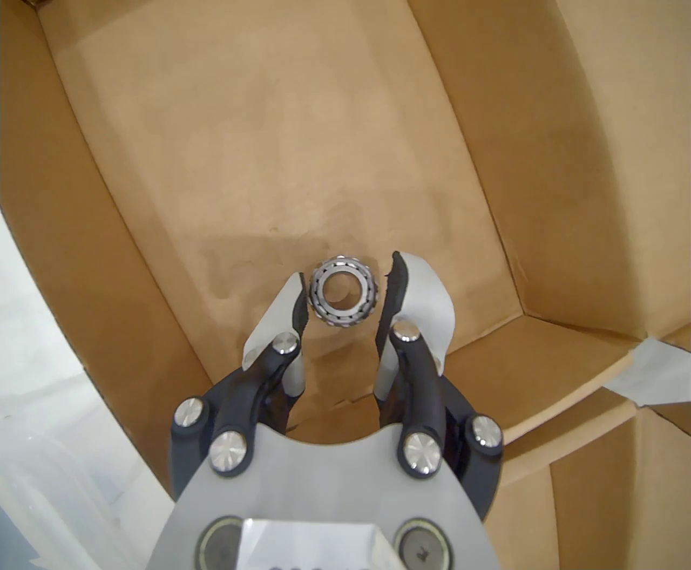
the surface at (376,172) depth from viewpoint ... 5.7in.
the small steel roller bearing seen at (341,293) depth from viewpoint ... 6.0in.
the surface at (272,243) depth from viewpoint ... 5.8in.
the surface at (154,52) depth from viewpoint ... 5.1in.
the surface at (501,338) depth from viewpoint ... 6.0in.
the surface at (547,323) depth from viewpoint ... 5.6in.
